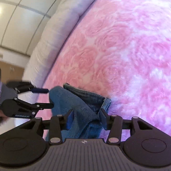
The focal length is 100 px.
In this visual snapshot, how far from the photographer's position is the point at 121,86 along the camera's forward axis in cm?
21.2

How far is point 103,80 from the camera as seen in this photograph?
0.255 metres

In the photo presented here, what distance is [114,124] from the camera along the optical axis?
0.078 metres

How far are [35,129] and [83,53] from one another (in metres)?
0.329

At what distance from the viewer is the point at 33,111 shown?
0.165 meters

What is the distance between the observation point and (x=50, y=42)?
49.2 centimetres

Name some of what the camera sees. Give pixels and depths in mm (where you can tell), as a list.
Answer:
- light panelled wall (6,26)
- blanket (131,52): 206 mm
- jeans (79,105)

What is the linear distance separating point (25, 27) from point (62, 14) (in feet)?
4.224

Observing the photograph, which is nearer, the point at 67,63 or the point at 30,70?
the point at 67,63

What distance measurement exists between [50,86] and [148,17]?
535 millimetres

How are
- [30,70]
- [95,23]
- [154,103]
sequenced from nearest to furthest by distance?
[154,103] → [95,23] → [30,70]

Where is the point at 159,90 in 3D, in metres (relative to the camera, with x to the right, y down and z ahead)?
(0.136, 0.008, 0.144)

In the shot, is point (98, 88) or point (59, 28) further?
point (59, 28)

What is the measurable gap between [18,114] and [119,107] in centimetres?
20.8

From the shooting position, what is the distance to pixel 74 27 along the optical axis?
0.481m

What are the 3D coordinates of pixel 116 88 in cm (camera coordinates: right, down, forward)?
(7.2, 0.6, 22.0)

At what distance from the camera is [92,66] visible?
0.298 metres

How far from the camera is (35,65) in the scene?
1.903ft
